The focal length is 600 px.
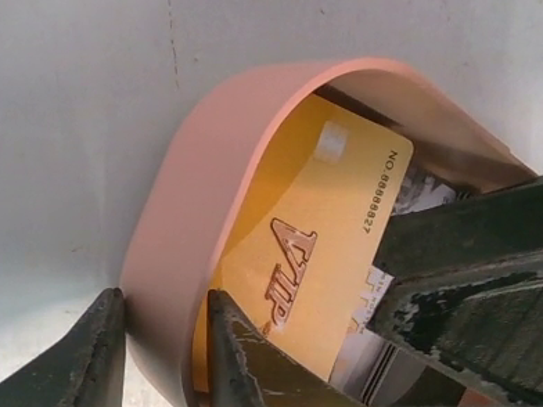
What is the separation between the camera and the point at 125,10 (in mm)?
145

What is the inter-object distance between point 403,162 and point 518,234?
1.47 inches

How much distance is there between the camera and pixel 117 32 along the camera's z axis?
0.473ft

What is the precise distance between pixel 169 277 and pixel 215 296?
0.044ft

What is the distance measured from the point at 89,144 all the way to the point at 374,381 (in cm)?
12.6

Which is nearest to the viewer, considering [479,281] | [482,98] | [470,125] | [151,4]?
[479,281]

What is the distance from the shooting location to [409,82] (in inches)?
5.86

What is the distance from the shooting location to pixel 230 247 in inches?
6.04

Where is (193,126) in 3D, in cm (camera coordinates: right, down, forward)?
(-1.8, -1.7, 13.5)

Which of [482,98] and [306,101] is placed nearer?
[306,101]

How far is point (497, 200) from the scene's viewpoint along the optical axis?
0.584ft

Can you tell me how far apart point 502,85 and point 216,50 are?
0.134 m

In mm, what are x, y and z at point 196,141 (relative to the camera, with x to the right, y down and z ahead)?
(-17, -14, 132)

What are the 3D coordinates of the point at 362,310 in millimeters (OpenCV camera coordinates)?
(26, 33, 185)

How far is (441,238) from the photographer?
0.182 metres

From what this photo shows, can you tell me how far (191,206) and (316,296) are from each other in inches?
2.30

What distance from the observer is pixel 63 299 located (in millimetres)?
145

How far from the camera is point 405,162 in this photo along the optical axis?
0.179 meters

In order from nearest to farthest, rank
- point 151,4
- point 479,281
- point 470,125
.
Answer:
point 479,281 < point 151,4 < point 470,125

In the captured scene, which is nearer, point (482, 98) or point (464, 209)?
point (464, 209)

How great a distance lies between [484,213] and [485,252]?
0.011 metres

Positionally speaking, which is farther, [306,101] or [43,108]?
[306,101]

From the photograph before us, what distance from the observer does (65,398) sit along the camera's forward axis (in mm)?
76
